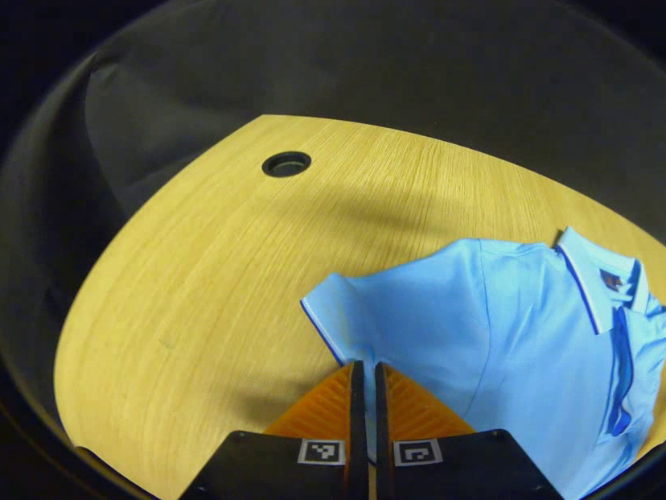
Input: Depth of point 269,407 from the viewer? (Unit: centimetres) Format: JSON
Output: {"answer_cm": 13.1}
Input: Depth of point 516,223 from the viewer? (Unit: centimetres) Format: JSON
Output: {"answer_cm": 21.6}
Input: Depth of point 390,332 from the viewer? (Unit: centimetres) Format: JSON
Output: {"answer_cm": 15.3}
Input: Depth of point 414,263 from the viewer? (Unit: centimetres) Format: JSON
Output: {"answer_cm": 18.1}
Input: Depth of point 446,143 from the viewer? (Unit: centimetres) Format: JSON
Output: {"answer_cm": 30.4}
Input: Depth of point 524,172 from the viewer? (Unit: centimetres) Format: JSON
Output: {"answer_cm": 26.9}
